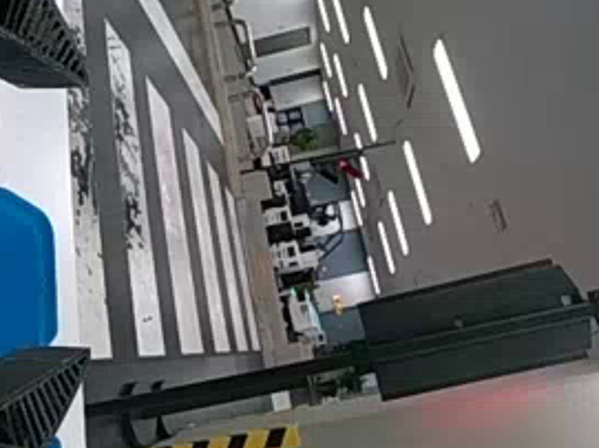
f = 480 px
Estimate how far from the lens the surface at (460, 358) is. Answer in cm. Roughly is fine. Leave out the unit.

166

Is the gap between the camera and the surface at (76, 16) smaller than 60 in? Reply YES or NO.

NO

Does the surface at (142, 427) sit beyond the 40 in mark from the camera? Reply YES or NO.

YES

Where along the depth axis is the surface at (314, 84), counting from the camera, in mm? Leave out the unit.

7988

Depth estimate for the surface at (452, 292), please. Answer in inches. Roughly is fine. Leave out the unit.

68

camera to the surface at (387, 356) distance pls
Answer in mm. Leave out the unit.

1604

